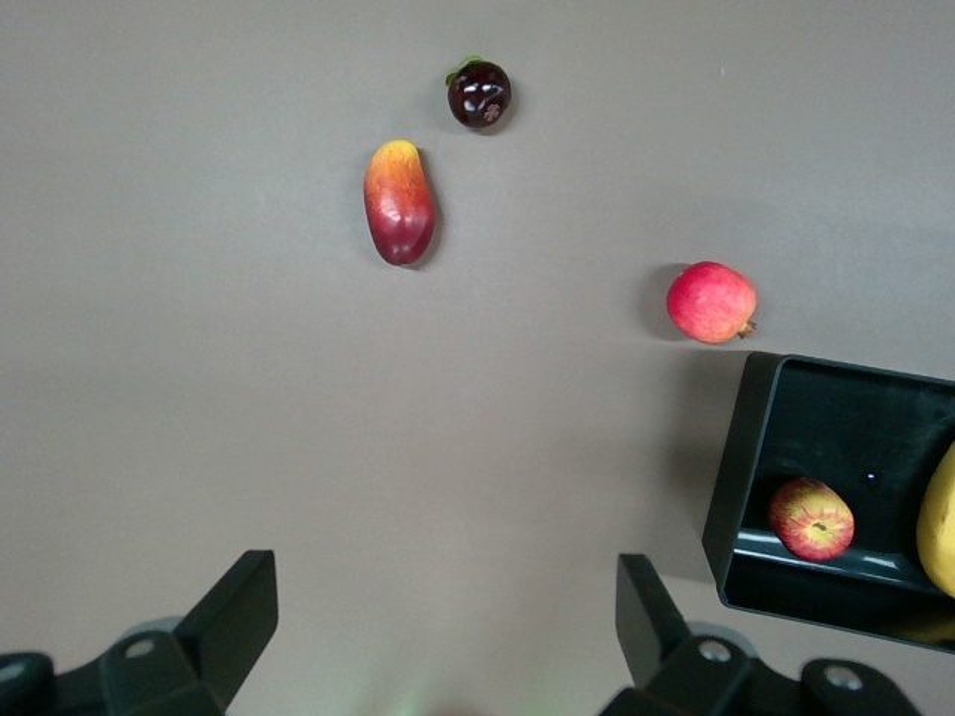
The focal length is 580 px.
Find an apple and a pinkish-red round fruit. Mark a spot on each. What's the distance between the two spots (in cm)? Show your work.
Apple: pixel (811, 518), depth ≈ 54.4 cm
Pinkish-red round fruit: pixel (711, 299), depth ≈ 52.2 cm
Offset in the image plane ≈ 23.0 cm
Depth offset = 54.4 − 52.2 = 2.2 cm
Total distance = √(offset in the image plane² + depth offset²) = √(23.0² + 2.2²) = 23.1 cm
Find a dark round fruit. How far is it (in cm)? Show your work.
Pixel: (479, 88)
Opposite edges: (476, 59), (482, 126)
Size in the image = √((482 − 476)² + (126 − 59)²) = 67 px
Real size ≈ 6.0 cm
Distance = focal length × real size / size in the image = 580 × 6.0 / 67 = 51.9 cm
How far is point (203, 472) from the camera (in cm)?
68.4
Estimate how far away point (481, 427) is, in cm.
63.8
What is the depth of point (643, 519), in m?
0.635
